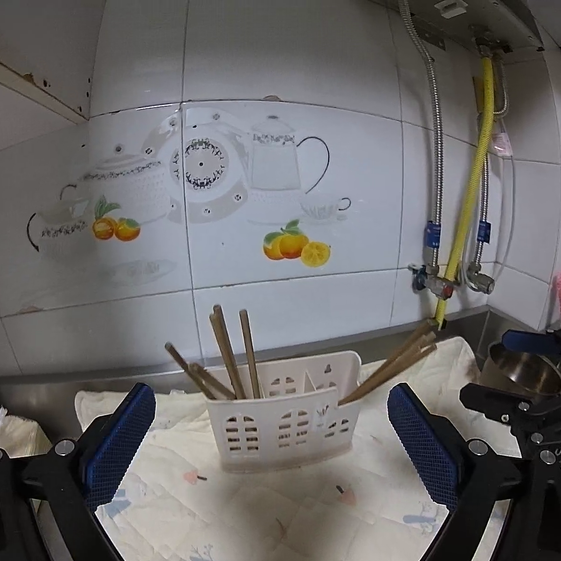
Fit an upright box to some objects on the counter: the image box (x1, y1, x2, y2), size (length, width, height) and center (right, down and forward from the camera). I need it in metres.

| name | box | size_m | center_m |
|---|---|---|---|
| white plastic utensil holder | [207, 351, 361, 473] | [0.196, 0.074, 0.138] | [0.014, 0.178, 0.348] |

